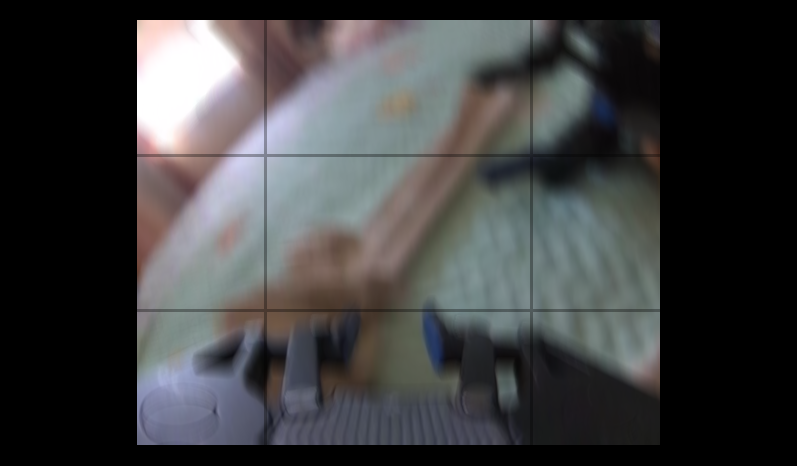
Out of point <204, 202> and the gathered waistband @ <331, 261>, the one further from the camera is point <204, 202>.
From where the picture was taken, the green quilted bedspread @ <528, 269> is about 0.183 m away.
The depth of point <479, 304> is 0.187 m.
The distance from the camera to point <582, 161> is 0.189 m.
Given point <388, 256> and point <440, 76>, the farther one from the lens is point <440, 76>.
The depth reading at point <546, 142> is 0.244 m.
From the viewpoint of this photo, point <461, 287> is 0.204 m away.
